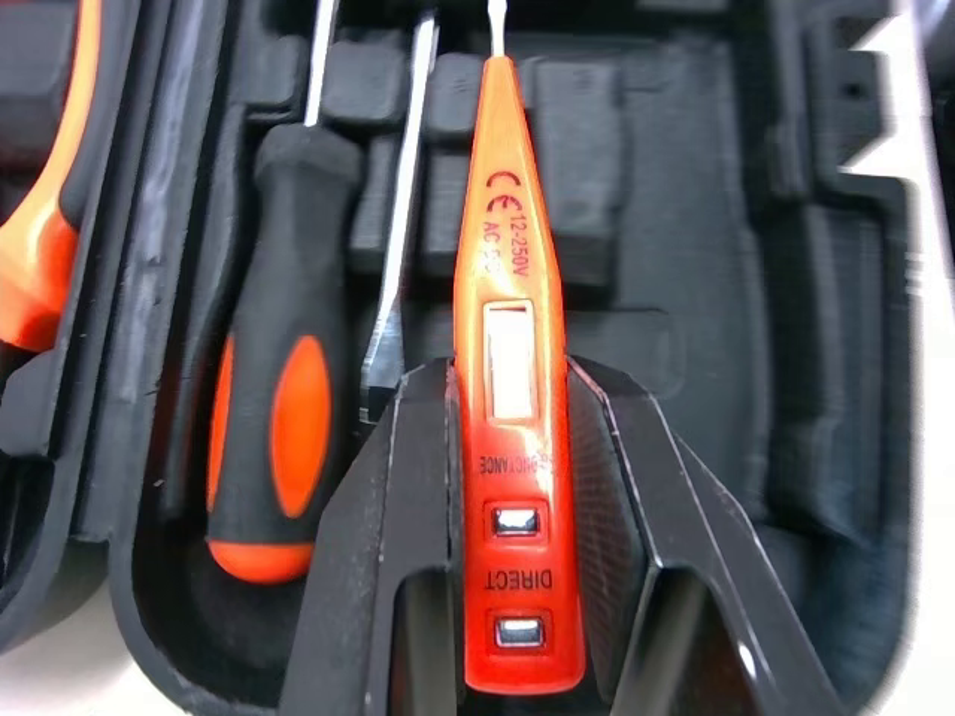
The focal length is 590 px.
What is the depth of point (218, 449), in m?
0.104
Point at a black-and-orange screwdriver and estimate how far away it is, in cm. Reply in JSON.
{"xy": [523, 595], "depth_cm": 8.3}
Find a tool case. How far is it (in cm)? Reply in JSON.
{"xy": [734, 267], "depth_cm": 12.7}
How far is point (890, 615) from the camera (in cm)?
10.0
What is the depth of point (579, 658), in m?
0.082
